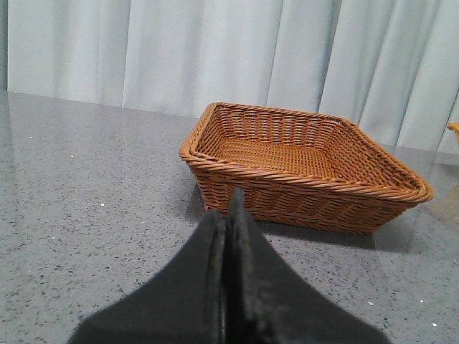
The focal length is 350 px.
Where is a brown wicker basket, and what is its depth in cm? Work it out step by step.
Location: (308, 183)
Edges: (179, 151), (432, 188)
Apparent span = √((432 - 179)² + (188 - 151)²) = 256 px
Real span ≈ 23.9 cm
Depth = focal length · real span / apparent span = 350 · 23.9 / 256 = 32.7 cm
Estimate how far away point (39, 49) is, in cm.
75.4
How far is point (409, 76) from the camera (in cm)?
76.2
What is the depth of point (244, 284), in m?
0.073
